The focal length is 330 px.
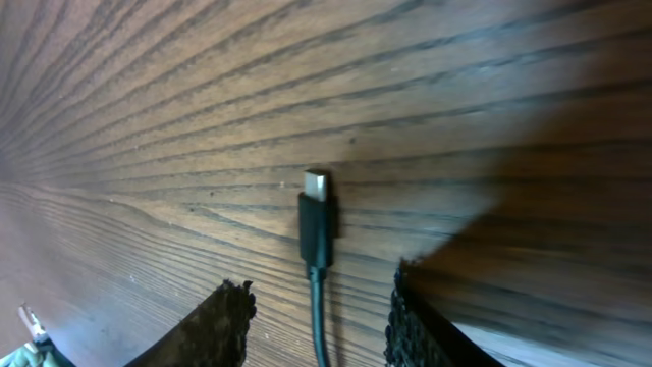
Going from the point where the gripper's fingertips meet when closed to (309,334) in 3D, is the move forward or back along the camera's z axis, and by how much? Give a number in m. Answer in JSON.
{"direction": "forward", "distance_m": 0.041}

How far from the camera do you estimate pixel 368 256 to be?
0.10 meters

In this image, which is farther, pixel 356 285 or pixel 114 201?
pixel 114 201

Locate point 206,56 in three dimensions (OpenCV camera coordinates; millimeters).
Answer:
(-36, -39, 102)

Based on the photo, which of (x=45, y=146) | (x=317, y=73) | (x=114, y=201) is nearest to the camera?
(x=317, y=73)

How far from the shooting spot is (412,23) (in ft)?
0.22

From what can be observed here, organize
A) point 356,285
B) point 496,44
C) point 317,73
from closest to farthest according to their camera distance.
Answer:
point 496,44 < point 317,73 < point 356,285

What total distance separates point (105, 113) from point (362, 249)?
0.438 ft

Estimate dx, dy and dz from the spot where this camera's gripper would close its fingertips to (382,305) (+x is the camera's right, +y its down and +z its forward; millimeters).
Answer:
(19, 5, 11)

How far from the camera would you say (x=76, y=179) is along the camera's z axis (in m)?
0.21

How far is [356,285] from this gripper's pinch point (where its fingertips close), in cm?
1.7

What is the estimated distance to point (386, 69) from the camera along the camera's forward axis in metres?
0.07

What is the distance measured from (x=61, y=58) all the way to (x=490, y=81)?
182mm

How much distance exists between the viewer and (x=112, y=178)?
0.18m

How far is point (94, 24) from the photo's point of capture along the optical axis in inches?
5.00

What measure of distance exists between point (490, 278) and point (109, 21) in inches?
5.98

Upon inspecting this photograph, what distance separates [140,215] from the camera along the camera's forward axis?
17.7cm

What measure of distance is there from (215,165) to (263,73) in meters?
0.04

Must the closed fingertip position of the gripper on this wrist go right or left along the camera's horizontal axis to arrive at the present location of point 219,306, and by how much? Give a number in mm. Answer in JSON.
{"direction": "left", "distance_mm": 24}

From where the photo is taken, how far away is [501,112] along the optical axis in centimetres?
6.5

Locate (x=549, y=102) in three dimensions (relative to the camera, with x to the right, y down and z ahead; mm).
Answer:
(42, -15, 60)

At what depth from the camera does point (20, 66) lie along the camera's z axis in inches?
7.10

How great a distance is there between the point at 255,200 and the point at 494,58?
85 mm

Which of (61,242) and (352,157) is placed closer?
(352,157)

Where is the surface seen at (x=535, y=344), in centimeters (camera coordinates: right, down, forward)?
(5.3, 4.0, 8.1)

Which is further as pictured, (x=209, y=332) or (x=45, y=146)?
(x=45, y=146)
